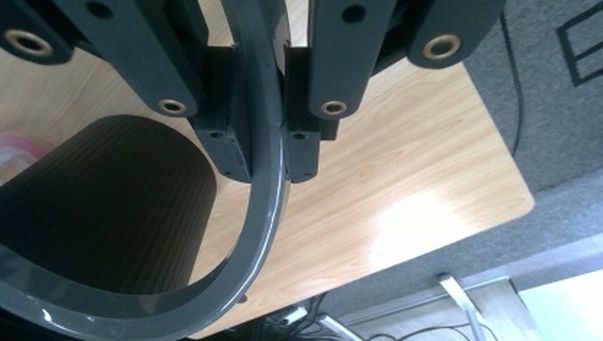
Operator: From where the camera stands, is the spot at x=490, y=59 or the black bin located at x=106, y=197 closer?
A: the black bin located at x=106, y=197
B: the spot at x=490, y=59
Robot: A
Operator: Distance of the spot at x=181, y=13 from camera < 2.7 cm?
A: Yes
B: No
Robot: B
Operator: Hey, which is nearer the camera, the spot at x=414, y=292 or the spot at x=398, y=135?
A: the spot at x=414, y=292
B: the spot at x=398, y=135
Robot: B
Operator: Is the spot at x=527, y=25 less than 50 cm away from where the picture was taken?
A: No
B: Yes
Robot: A
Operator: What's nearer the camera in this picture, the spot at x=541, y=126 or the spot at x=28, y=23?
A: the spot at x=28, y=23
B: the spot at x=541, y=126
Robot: A
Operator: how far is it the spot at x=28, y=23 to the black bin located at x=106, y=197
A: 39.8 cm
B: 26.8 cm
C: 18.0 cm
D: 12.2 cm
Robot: B
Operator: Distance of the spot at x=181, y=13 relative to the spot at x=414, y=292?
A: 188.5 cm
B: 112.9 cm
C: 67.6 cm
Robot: A
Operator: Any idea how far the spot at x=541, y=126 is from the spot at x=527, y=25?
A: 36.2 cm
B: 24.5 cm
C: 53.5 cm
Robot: A
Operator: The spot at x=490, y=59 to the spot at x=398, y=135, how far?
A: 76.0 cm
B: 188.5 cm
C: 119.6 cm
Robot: A
